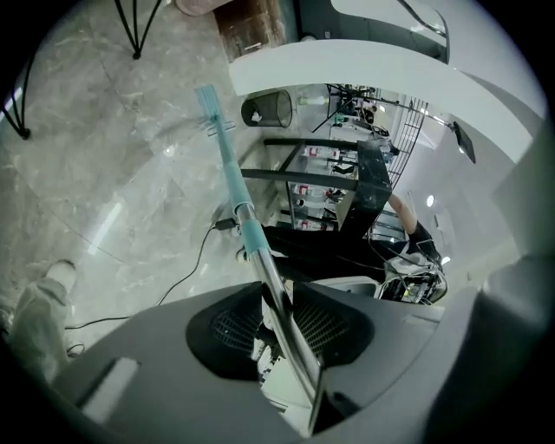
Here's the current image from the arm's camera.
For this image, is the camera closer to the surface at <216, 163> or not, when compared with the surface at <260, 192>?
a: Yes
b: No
a
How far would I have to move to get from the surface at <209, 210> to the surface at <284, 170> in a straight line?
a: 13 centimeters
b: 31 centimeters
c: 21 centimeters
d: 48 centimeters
d
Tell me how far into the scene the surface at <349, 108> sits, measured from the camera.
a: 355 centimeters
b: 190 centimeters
a
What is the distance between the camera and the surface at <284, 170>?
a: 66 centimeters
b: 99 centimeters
a
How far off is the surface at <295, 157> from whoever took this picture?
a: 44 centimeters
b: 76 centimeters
b
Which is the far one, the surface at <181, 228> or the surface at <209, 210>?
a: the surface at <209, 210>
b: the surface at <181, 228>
a
